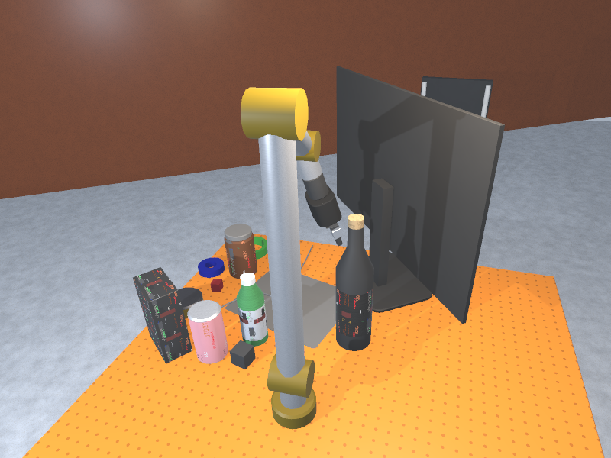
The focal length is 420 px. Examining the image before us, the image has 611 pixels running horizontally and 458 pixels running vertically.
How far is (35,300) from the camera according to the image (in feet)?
7.22

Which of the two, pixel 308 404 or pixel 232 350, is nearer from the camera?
pixel 308 404

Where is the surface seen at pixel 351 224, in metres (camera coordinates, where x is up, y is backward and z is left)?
(0.009, -0.766, -0.084)

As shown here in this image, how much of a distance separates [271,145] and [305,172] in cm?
35.2

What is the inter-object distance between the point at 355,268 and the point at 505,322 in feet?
1.34

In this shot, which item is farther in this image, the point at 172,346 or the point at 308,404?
the point at 172,346

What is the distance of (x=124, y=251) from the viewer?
8.493ft

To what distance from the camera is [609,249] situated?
240.0cm

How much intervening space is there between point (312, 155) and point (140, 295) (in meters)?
0.45

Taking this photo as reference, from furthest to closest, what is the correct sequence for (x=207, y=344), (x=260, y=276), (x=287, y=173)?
(x=260, y=276), (x=207, y=344), (x=287, y=173)

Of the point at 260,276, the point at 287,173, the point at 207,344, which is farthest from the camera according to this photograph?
the point at 260,276

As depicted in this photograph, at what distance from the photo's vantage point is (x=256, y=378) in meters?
0.84

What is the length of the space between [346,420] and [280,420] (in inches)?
4.62

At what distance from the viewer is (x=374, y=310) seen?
3.242 ft

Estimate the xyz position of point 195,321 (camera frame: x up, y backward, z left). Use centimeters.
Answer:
(-18.0, -81.5, 21.4)

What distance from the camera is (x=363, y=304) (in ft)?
2.72

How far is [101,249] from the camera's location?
8.606 ft

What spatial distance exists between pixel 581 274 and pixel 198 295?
208.3 centimetres

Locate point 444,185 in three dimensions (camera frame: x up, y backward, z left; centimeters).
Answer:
(7.8, -75.7, -25.0)

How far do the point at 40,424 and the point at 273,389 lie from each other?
1.33 meters

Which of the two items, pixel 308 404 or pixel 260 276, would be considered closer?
pixel 308 404

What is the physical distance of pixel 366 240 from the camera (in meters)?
2.58

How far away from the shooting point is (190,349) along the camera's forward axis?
903 millimetres
